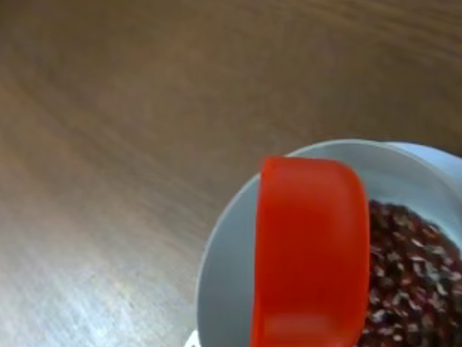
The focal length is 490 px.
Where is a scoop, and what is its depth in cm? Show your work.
Position in the image: (313, 231)
Edge pixels: (255, 285), (366, 293)
Apparent size = √((366 - 255)² + (293 - 285)²) = 111 px
Actual size ≈ 2.7 cm
Depth = focal length · actual size / apparent size = 490 · 2.7 / 111 = 11.9 cm
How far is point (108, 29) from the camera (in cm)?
43.2
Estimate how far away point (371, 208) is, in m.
0.216
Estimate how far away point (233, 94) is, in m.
0.337
